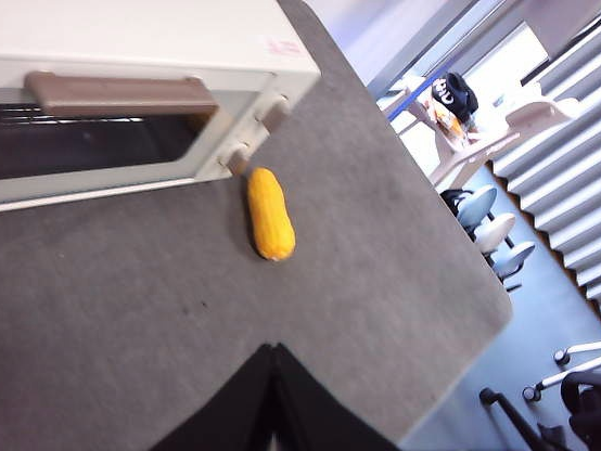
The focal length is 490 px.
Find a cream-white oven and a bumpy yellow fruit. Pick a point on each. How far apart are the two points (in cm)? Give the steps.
Cream-white oven: at (54, 100), depth ≈ 29.8 cm
Bumpy yellow fruit: at (275, 233), depth ≈ 57.7 cm
Gap across the image ≈ 14.9 cm
Depth gap = 57.7 - 29.8 = 27.9 cm
Total distance = sqrt(gap across the image^2 + depth gap^2) = sqrt(14.9^2 + 27.9^2) = 31.6 cm
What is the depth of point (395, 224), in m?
0.81
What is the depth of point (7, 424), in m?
0.37
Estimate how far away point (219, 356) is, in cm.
50.3
